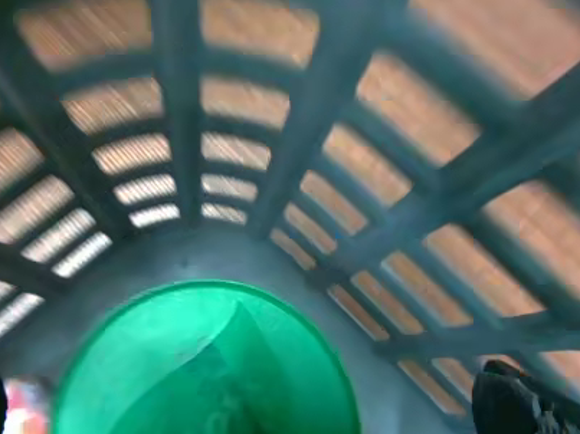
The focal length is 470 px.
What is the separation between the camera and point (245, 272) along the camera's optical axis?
0.186 m

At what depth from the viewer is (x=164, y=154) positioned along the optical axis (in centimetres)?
12.5

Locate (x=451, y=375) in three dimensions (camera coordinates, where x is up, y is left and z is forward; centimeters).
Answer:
(-4.9, -4.9, 14.9)

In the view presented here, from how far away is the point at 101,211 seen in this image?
0.139m

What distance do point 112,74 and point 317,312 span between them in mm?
124

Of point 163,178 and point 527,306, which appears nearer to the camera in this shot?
point 527,306

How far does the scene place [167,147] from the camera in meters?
0.122

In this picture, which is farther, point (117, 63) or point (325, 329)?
point (325, 329)

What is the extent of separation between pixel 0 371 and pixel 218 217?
9.5 cm

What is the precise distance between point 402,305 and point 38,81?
11.1 centimetres

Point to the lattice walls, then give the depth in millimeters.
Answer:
(258, 135), 117 millimeters

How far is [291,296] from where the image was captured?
0.184 m

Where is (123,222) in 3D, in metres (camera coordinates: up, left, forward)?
(-0.002, 0.057, 0.154)

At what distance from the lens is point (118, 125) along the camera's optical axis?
0.106 meters

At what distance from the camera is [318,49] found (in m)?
0.085

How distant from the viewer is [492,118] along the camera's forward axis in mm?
75

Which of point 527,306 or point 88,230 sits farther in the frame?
point 88,230

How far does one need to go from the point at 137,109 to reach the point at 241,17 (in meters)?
0.034
